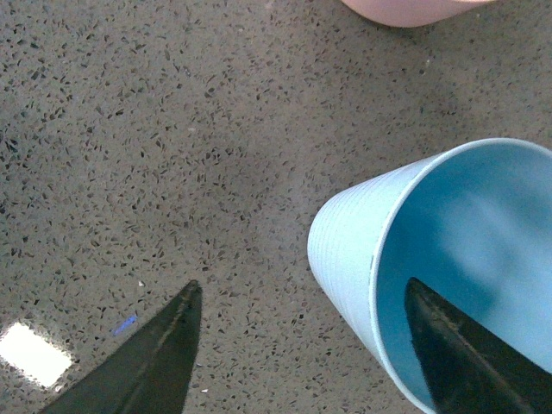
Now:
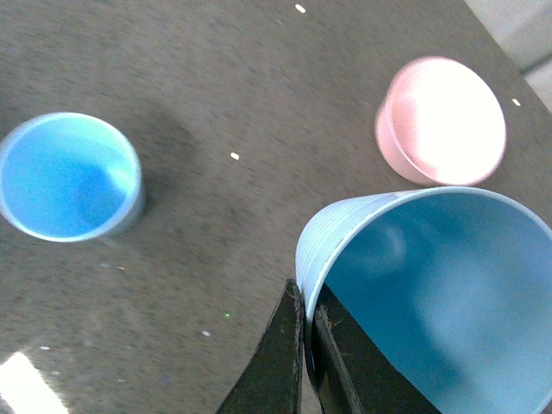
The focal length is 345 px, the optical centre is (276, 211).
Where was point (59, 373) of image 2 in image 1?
out of view
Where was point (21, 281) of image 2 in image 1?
out of view
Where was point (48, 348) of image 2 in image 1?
out of view
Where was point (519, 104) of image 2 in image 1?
out of view
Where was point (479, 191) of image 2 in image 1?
moved
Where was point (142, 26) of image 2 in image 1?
out of view
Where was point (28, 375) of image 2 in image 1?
out of view
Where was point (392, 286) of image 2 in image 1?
moved
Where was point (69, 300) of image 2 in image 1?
out of view
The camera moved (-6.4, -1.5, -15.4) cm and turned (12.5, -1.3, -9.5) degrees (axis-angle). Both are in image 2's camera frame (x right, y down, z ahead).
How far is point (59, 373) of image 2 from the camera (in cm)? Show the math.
Same point in image 1: out of view, so can't triangulate
Estimated depth ≈ 24.7 cm
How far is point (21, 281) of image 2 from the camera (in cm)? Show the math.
Same point in image 1: out of view, so can't triangulate
Estimated depth ≈ 25.0 cm
